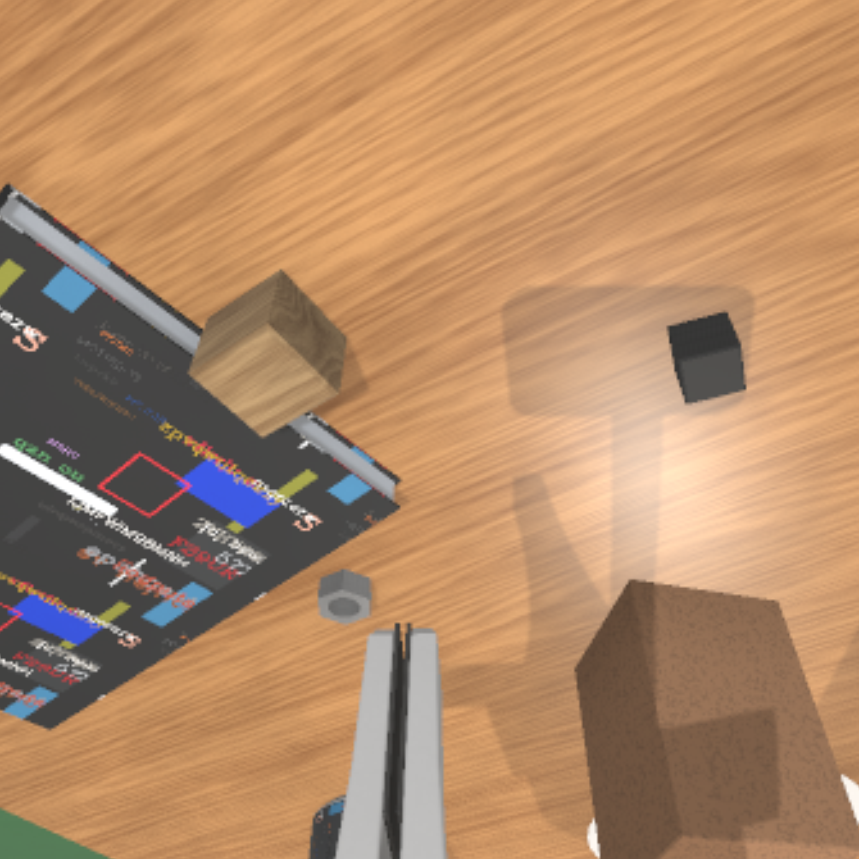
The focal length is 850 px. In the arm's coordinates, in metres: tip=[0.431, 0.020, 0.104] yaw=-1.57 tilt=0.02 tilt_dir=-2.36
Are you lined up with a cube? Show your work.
Cube: pixel (270, 355)
Going straight down, the gripper lands at: (422, 179)
Error right in the image ≈ -0.041 m
Error up in the image ≈ -0.033 m
Image right, in the arm's axes = (cos(yaw), sin(yaw)) = (cos(-1.57), sin(-1.57)) = (0.001, -1.000)
Image up, in the arm's axes = (-sin(yaw), cos(yaw)) = (1.000, 0.001)
Move = error right × image right + error up × image up = -0.041 × (0.001, -1.000) + (-0.033) × (1.000, 0.001) = (-0.033, 0.041) m
New position = tip + move = (0.431, 0.020) + (-0.033, 0.041) = (0.398, 0.061) m
Distance to move = √((-0.033)² + 0.041²) = 0.053 m
Lined up (within 0.02 m)? 0.053 ≥ 0.02, so no
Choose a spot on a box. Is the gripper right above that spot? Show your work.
Box: pixel (708, 752)
Going straight down, the gripper lands at: (422, 179)
Error right in the image ≈ 0.087 m
Error up in the image ≈ -0.173 m
Image right, in the arm's axes = (cos(yaw), sin(yaw)) = (cos(-1.57), sin(-1.57)) = (0.001, -1.000)
Image up, in the arm's axes = (-sin(yaw), cos(yaw)) = (1.000, 0.001)
Move = error right × image right + error up × image up = 0.087 × (0.001, -1.000) + (-0.173) × (1.000, 0.001) = (-0.173, -0.087) m
New position = tip + move = (0.431, 0.020) + (-0.173, -0.087) = (0.258, -0.067) m
Distance to move = √((-0.173)² + (-0.087)²) = 0.194 m
Lined up (within 0.02 m)? 0.194 ≥ 0.02, so no
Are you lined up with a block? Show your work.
Block: pixel (706, 357)
Going straight down, the gripper lands at: (422, 179)
Error right in the image ≈ 0.078 m
Error up in the image ≈ -0.047 m
Image right, in the arm's axes = (cos(yaw), sin(yaw)) = (cos(-1.57), sin(-1.57)) = (0.001, -1.000)
Image up, in the arm's axes = (-sin(yaw), cos(yaw)) = (1.000, 0.001)
Move = error right × image right + error up × image up = 0.078 × (0.001, -1.000) + (-0.047) × (1.000, 0.001) = (-0.047, -0.078) m
New position = tip + move = (0.431, 0.020) + (-0.047, -0.078) = (0.384, -0.058) m
Distance to move = √((-0.047)² + (-0.078)²) = 0.091 m
Lined up (within 0.02 m)? 0.091 ≥ 0.02, so no
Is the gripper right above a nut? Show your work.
Nut: pixel (344, 606)
Going straight down, the gripper lands at: (422, 179)
Error right in the image ≈ -0.040 m
Error up in the image ≈ -0.174 m
Image right, in the arm's axes = (cos(yaw), sin(yaw)) = (cos(-1.57), sin(-1.57)) = (0.001, -1.000)
Image up, in the arm's axes = (-sin(yaw), cos(yaw)) = (1.000, 0.001)
Move = error right × image right + error up × image up = -0.040 × (0.001, -1.000) + (-0.174) × (1.000, 0.001) = (-0.174, 0.040) m
New position = tip + move = (0.431, 0.020) + (-0.174, 0.040) = (0.257, 0.060) m
Distance to move = √((-0.174)² + 0.040²) = 0.179 m
Lined up (within 0.02 m)? 0.179 ≥ 0.02, so no
